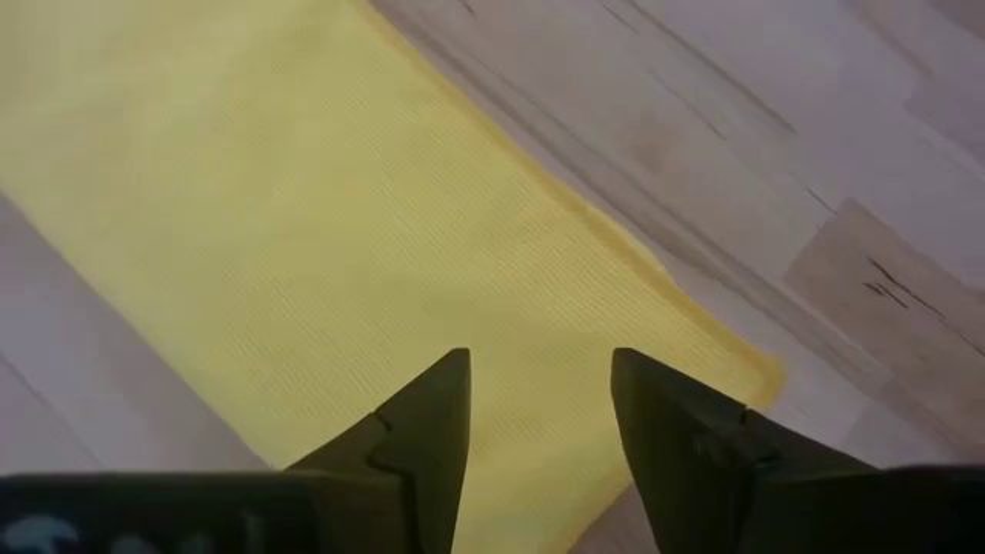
1. How far does the arm still need to advance before the fingertips are even with the yellow towel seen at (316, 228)? (in mm)
96 millimeters.
2. How far do the fingertips need to slide left or right to match up with the yellow towel? (in mm)
Left: 82 millimeters.
